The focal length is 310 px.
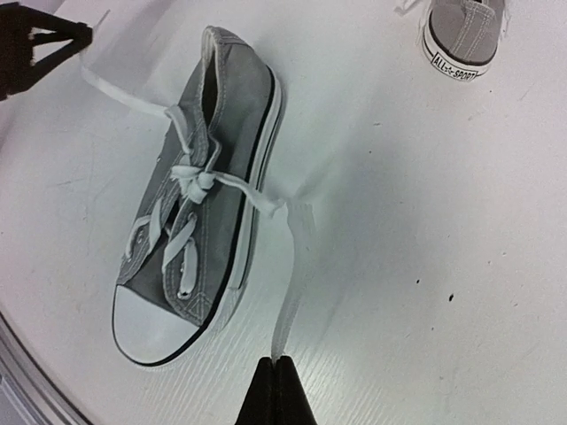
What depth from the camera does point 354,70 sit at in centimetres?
23.4

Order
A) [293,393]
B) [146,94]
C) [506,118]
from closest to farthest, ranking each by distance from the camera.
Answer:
[293,393], [506,118], [146,94]

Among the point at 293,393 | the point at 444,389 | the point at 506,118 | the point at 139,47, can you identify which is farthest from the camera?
the point at 139,47

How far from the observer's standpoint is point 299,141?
0.23m

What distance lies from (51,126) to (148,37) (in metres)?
0.17

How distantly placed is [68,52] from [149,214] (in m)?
0.16

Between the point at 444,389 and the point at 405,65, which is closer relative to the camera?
the point at 444,389

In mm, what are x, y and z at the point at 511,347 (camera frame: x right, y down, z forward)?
(176, 101, 167)

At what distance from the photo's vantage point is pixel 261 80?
21.3 centimetres

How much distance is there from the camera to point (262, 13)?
267 millimetres

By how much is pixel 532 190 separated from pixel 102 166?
39.1 cm

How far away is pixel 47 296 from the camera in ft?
0.85

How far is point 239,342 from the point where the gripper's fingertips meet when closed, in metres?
0.13

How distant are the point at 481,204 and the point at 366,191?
0.09 meters

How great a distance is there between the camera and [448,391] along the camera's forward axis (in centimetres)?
17.2

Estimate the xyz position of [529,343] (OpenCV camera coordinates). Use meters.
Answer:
(0.194, 0.100, 0.164)

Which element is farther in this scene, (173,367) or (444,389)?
(173,367)

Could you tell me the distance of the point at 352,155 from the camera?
22.1 centimetres

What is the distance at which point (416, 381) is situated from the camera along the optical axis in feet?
0.59

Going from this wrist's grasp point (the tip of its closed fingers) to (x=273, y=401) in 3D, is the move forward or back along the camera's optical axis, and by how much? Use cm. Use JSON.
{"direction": "back", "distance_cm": 2.5}

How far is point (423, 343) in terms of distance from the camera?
0.18 meters

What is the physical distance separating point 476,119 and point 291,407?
246 mm

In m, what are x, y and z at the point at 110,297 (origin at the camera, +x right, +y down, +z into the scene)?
(-0.151, 0.076, 0.242)

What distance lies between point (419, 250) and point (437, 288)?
0.100 ft

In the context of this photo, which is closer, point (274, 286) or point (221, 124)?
point (221, 124)

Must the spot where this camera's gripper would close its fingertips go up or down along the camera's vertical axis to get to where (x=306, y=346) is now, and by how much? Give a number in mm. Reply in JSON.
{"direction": "down", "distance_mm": 43}

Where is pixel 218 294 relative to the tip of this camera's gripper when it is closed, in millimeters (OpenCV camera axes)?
(-41, 3, 101)
